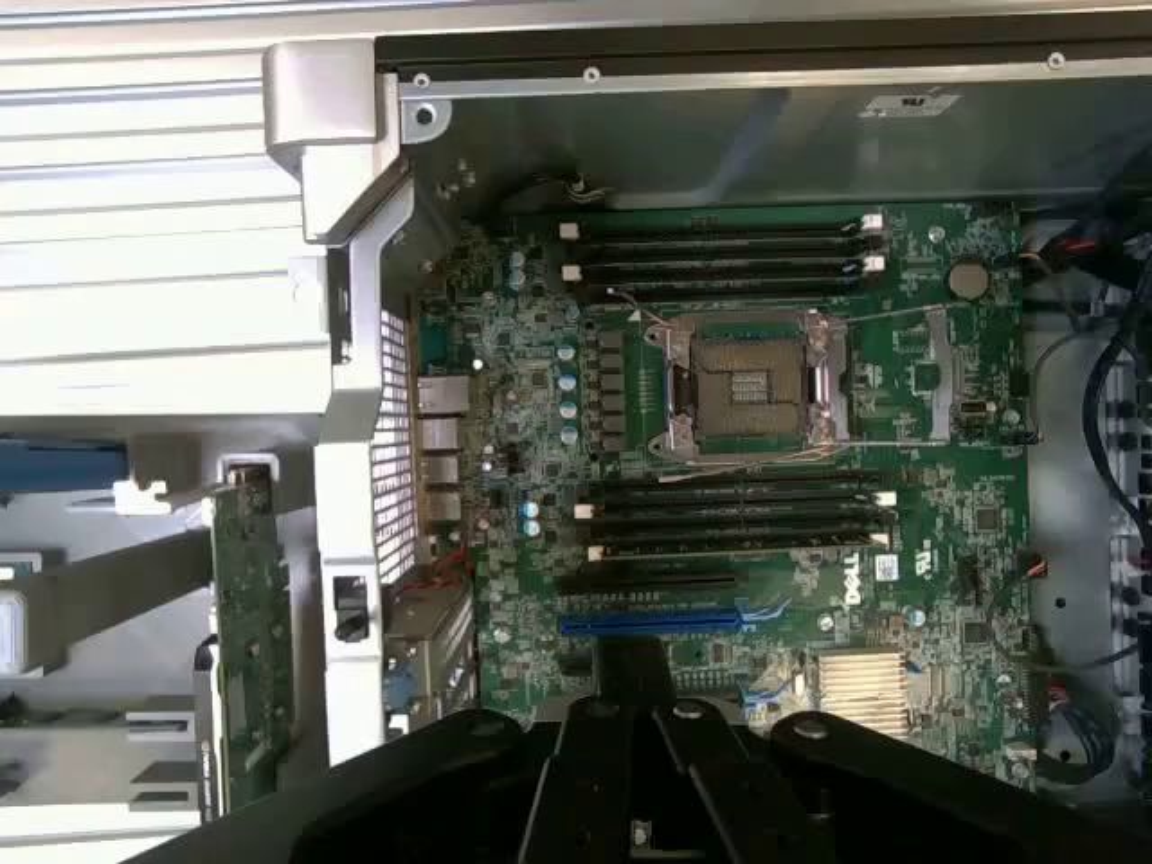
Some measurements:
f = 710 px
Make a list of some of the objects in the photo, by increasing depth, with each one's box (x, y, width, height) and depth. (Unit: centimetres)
- black cable: [335, 612, 34, 29]; 20.8 cm
- black cable: [1082, 256, 70, 293]; 31.3 cm
- black cable: [472, 166, 138, 57]; 32.0 cm
- green circuit board: [212, 464, 81, 348]; 32.3 cm
- green computer motherboard: [419, 203, 616, 584]; 35.3 cm
- silver heatsink: [817, 648, 92, 90]; 35.4 cm
- green circuit board: [419, 203, 616, 584]; 35.6 cm
- black cable: [1022, 297, 101, 27]; 35.7 cm
- black cable: [1037, 700, 79, 87]; 36.0 cm

